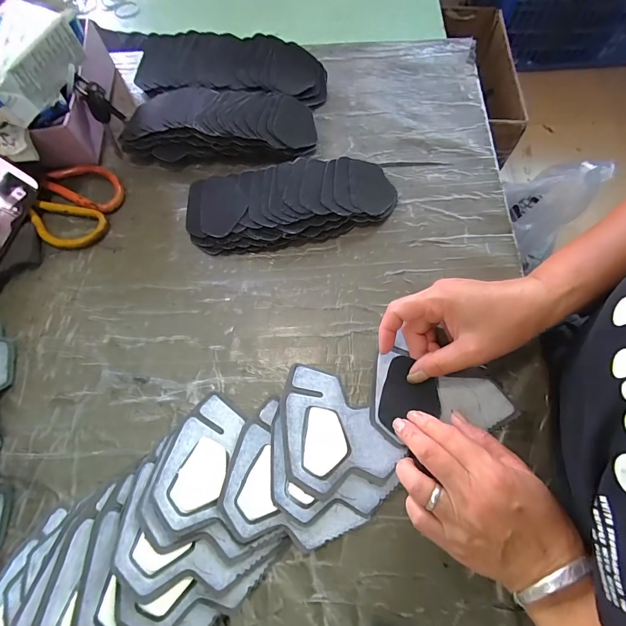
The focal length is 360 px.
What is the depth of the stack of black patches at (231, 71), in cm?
44.2
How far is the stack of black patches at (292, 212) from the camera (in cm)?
38.9
